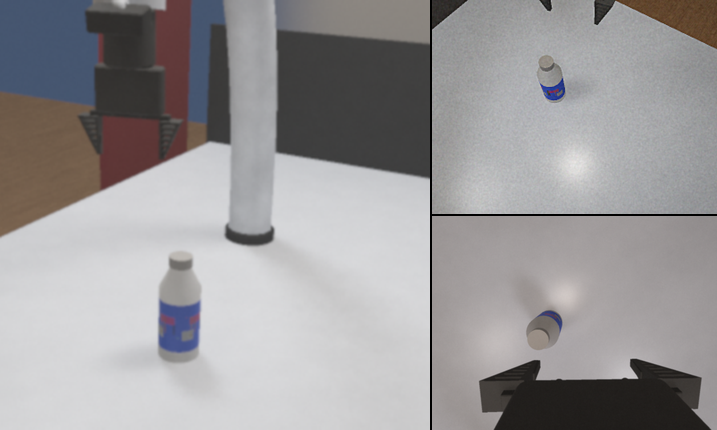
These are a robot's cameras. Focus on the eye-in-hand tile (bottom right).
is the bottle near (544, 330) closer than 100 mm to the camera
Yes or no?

No

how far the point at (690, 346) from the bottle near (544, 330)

322 mm

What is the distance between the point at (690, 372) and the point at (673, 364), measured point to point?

43 mm

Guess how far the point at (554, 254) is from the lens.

387 mm

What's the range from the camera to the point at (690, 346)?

421 mm

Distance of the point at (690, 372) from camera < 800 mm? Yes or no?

Yes

